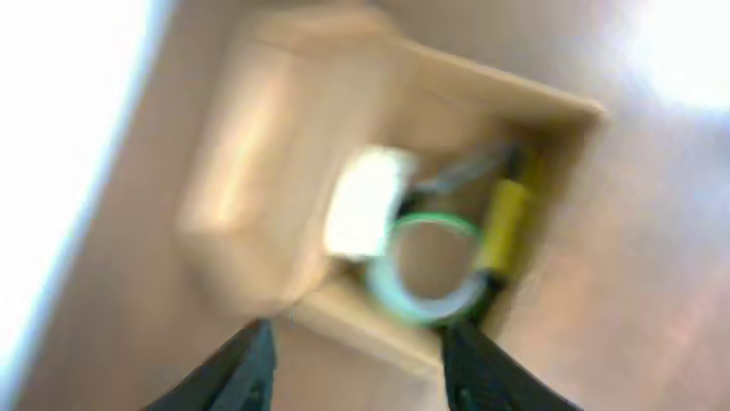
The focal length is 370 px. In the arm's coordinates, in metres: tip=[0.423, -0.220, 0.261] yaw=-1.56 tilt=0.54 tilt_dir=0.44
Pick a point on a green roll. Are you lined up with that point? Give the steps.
Green roll: at (428, 268)
Going straight down, the gripper lands at: (430, 250)
Gap right in the picture ≈ -0.003 m
Gap up in the picture ≈ -0.017 m
Picture right, in the arm's axes = (cos(yaw), sin(yaw)) = (cos(-1.56), sin(-1.56)) = (0.011, -1.000)
Picture up, in the arm's axes = (-sin(yaw), cos(yaw)) = (1.000, 0.011)
Move = gap right * picture right + gap up * picture up = -0.003 * (0.011, -1.000) + (-0.017) * (1.000, 0.011) = (-0.017, 0.003) m
New position = tip + move = (0.423, -0.220) + (-0.017, 0.003) = (0.406, -0.217) m
Length of the move = sqrt((-0.017)^2 + 0.003^2) = 0.017 m
Lined up (within 0.02 m)? 0.017 < 0.02, so yes
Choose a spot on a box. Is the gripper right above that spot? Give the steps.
Box: at (286, 171)
Going straight down, the gripper lands at: (430, 250)
Gap right in the picture ≈ -0.147 m
Gap up in the picture ≈ 0.077 m
Picture right, in the arm's axes = (cos(yaw), sin(yaw)) = (cos(-1.56), sin(-1.56)) = (0.011, -1.000)
Picture up, in the arm's axes = (-sin(yaw), cos(yaw)) = (1.000, 0.011)
Move = gap right * picture right + gap up * picture up = -0.147 * (0.011, -1.000) + 0.077 * (1.000, 0.011) = (0.075, 0.148) m
New position = tip + move = (0.423, -0.220) + (0.075, 0.148) = (0.498, -0.072) m
Length of the move = sqrt(0.075^2 + 0.148^2) = 0.166 m
Lined up (within 0.02 m)? 0.166 >= 0.02, so no
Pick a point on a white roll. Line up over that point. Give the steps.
White roll: at (367, 203)
Going straight down, the gripper lands at: (430, 250)
Gap right in the picture ≈ -0.047 m
Gap up in the picture ≈ 0.042 m
Picture right, in the arm's axes = (cos(yaw), sin(yaw)) = (cos(-1.56), sin(-1.56)) = (0.011, -1.000)
Picture up, in the arm's axes = (-sin(yaw), cos(yaw)) = (1.000, 0.011)
Move = gap right * picture right + gap up * picture up = -0.047 * (0.011, -1.000) + 0.042 * (1.000, 0.011) = (0.041, 0.047) m
New position = tip + move = (0.423, -0.220) + (0.041, 0.047) = (0.464, -0.173) m
Length of the move = sqrt(0.041^2 + 0.047^2) = 0.062 m
Already lined up (within 0.02 m)? 0.062 >= 0.02, so no
